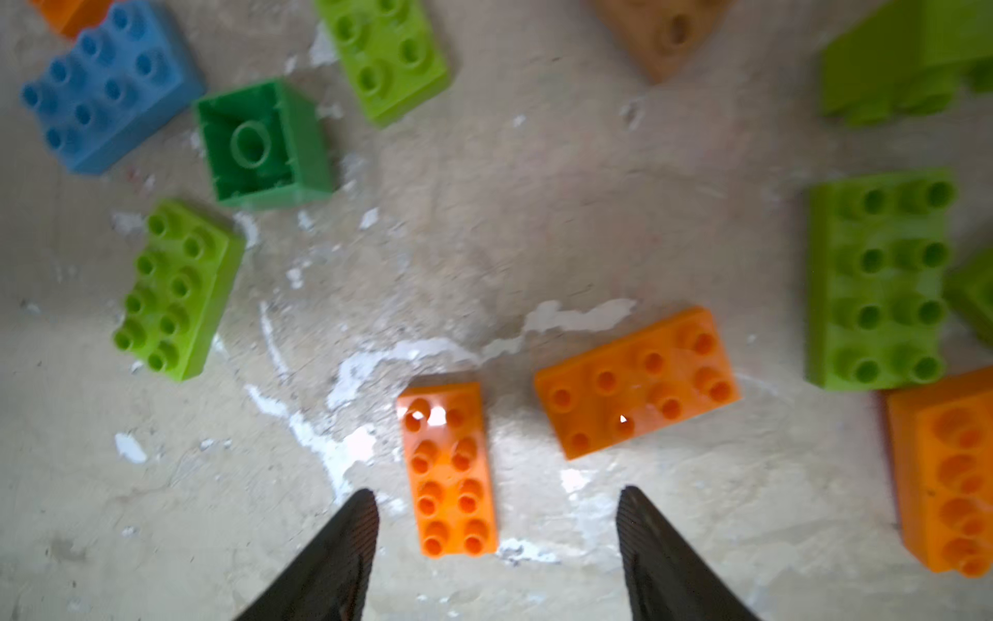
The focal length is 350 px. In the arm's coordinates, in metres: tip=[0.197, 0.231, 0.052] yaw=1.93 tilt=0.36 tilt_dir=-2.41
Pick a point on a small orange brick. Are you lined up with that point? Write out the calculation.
Small orange brick: pixel (451, 467)
Spot straight below the gripper: (511, 429)
Error right in the picture ~ -0.021 m
Error up in the picture ~ -0.009 m
Picture right, in the arm's axes = (cos(yaw), sin(yaw)) = (cos(1.93), sin(1.93)) = (-0.352, 0.936)
Picture up, in the arm's axes = (-sin(yaw), cos(yaw)) = (-0.936, -0.352)
Move = error right * picture right + error up * picture up = -0.021 * (-0.352, 0.936) + (-0.009) * (-0.936, -0.352) = (0.016, -0.016) m
Target = tip + move = (0.197, 0.231) + (0.016, -0.016) = (0.213, 0.215) m
Distance to move = sqrt(0.016**2 + (-0.016)**2) = 0.023 m
Lined up (within 0.02 m)? 0.023 >= 0.02, so no
